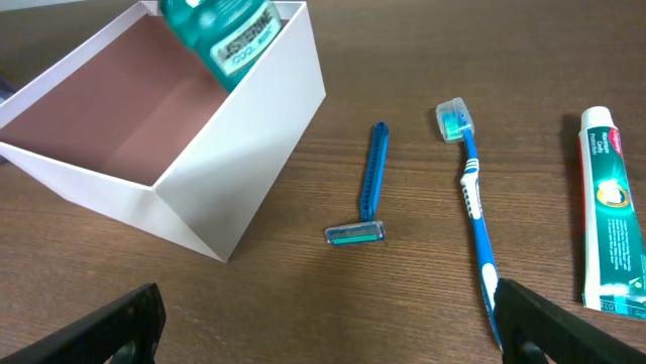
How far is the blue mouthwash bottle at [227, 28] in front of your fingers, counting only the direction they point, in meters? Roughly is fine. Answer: 0.17 meters
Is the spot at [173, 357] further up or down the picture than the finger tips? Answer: down
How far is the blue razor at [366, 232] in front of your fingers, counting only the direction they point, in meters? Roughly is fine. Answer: 0.11 meters
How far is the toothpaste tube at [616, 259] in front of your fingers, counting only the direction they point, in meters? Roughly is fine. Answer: 0.07 meters
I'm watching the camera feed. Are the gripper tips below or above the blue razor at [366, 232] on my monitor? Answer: below
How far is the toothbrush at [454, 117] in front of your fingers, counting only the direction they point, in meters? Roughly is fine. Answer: 0.19 meters
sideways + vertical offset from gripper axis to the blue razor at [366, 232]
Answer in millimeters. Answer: right by 30 millimeters and down by 49 millimeters
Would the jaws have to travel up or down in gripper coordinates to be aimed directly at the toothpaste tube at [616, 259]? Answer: down
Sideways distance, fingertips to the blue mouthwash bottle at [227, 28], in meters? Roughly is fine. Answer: left by 0.06 meters
